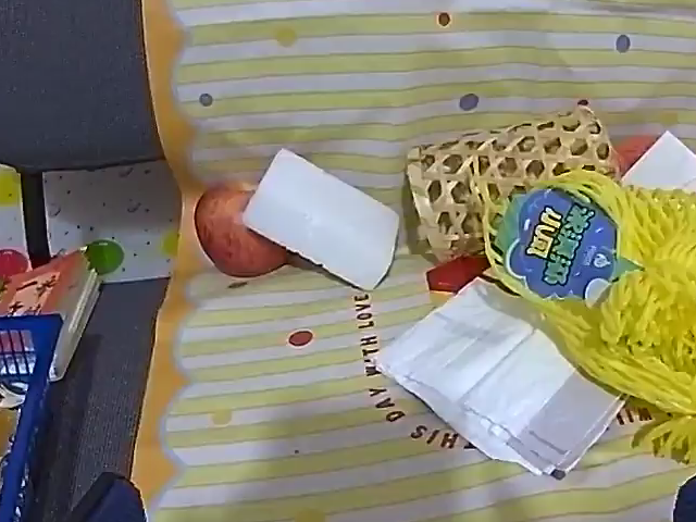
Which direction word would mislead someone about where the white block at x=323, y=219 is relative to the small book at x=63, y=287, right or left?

left

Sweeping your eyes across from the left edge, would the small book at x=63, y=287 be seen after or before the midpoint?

before

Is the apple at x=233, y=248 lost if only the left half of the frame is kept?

no

